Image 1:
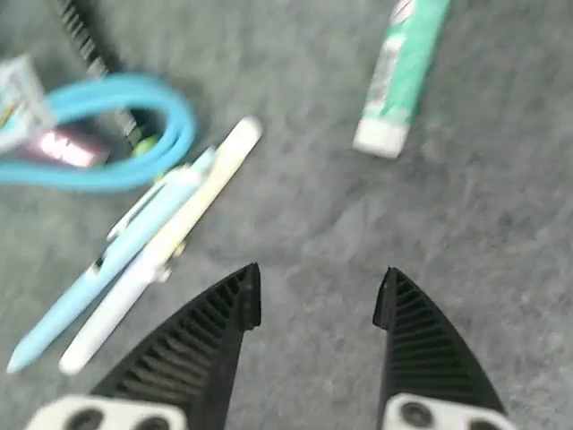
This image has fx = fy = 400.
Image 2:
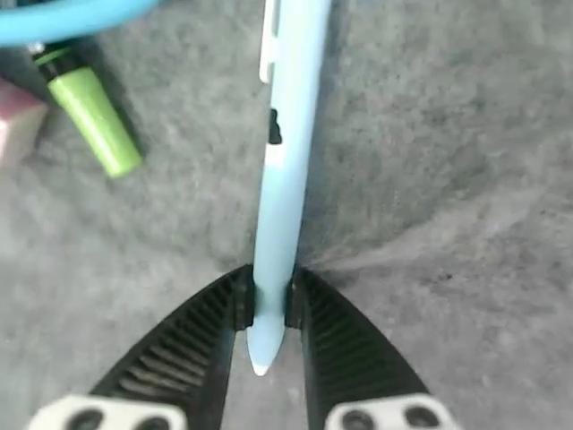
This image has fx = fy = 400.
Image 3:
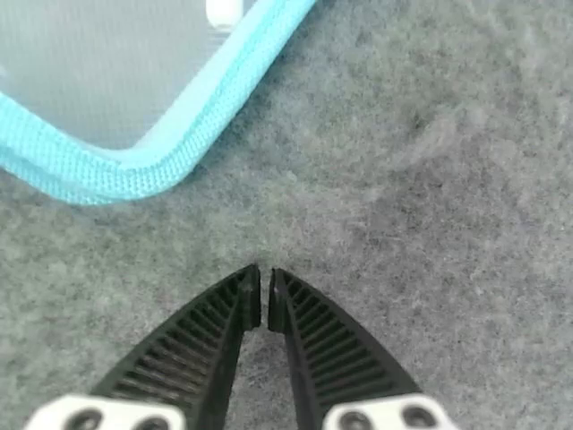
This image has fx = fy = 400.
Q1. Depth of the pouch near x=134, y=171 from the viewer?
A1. 112 mm

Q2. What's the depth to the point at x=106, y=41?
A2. 126 mm

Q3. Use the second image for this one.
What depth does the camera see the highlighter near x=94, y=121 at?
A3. 102 mm

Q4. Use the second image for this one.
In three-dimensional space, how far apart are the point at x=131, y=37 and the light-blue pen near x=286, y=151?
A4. 48 mm

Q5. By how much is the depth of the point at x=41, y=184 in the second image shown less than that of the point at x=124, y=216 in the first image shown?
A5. 70 mm

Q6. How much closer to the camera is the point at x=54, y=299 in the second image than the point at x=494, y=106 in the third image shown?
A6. 22 mm

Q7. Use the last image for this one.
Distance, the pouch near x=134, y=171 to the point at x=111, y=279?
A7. 36 mm

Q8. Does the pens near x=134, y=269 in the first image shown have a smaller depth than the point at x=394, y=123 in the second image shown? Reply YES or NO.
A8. NO

